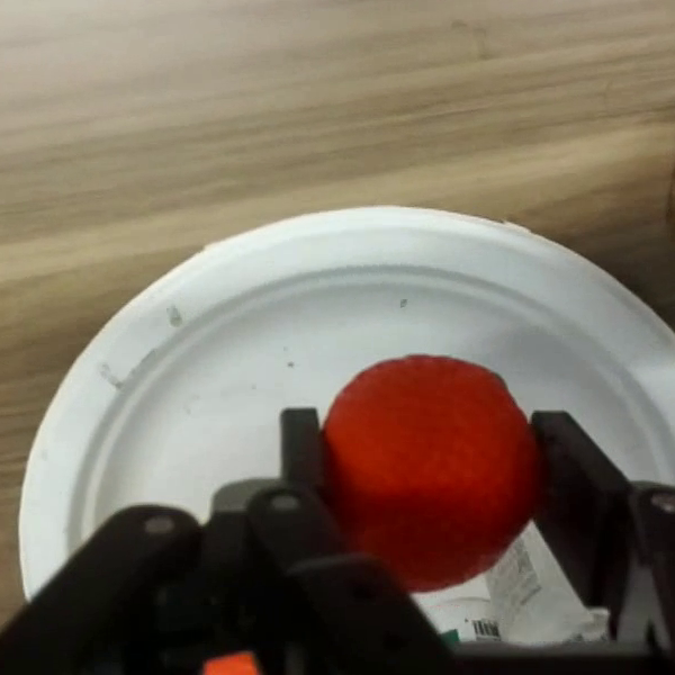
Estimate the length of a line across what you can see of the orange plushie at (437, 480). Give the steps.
True size ≈ 4.4 cm
Edge pixels: (376, 365), (485, 570)
Size in pixels = √((485 − 376)² + (570 − 365)²) = 232 px
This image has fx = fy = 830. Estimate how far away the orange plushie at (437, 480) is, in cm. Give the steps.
Distance = focal length × true size ÷ size in pixels = 830 × 4.4 ÷ 232 = 15.7 cm
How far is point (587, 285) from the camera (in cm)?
22.1
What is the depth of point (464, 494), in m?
0.146
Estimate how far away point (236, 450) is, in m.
0.260
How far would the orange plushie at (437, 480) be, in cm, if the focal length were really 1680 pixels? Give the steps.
Distance = focal length × true size ÷ size in pixels = 1680 × 4.4 ÷ 232 = 31.9 cm
